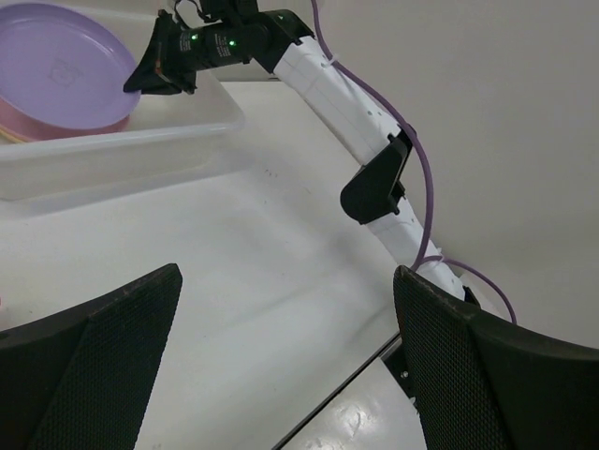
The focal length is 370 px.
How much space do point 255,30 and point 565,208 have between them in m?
0.648

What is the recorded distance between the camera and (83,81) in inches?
20.58

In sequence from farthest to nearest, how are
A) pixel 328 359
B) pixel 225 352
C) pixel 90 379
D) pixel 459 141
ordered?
1. pixel 459 141
2. pixel 328 359
3. pixel 225 352
4. pixel 90 379

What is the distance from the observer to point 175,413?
429 millimetres

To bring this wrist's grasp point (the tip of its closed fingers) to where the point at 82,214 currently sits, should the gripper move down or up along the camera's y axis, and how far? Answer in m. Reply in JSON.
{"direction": "up", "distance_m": 0.037}

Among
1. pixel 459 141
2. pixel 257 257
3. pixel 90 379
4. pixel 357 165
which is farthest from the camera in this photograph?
pixel 357 165

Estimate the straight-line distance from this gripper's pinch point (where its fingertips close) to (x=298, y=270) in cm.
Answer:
50.0

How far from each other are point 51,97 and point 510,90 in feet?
2.554

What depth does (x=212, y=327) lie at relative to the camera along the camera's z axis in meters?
0.512

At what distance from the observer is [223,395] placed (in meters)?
0.466

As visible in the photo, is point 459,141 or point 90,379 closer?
point 90,379

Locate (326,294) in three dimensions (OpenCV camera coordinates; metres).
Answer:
(0.046, 0.115, 0.642)

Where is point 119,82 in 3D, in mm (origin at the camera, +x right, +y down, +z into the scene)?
(-274, -221, 555)

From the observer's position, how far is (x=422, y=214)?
2.955 ft

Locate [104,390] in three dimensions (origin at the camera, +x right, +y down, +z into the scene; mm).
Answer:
(-49, 41, 91)

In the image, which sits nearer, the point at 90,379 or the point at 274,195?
the point at 90,379

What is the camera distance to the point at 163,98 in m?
0.741

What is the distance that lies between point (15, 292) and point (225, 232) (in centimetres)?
29.2

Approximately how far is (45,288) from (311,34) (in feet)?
1.515

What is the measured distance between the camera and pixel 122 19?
64.1 centimetres

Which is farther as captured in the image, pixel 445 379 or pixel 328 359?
pixel 328 359

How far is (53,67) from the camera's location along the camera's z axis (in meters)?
0.501

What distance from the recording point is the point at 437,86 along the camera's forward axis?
797mm

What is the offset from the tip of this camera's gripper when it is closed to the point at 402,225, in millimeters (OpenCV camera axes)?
(150, -21, 361)

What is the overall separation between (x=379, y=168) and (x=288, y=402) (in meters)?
0.335

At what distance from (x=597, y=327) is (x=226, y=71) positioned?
986mm

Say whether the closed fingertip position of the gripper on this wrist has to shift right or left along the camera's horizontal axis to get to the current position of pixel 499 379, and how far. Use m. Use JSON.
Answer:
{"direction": "right", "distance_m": 0.044}
